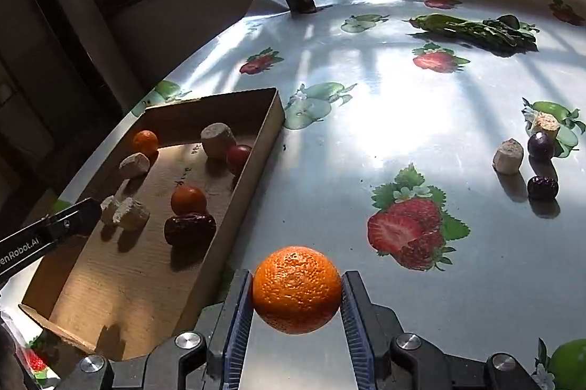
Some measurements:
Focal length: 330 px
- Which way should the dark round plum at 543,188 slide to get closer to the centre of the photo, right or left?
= left
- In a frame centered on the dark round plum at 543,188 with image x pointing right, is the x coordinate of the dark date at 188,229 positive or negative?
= negative
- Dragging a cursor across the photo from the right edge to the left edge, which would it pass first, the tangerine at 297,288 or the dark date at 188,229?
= the tangerine
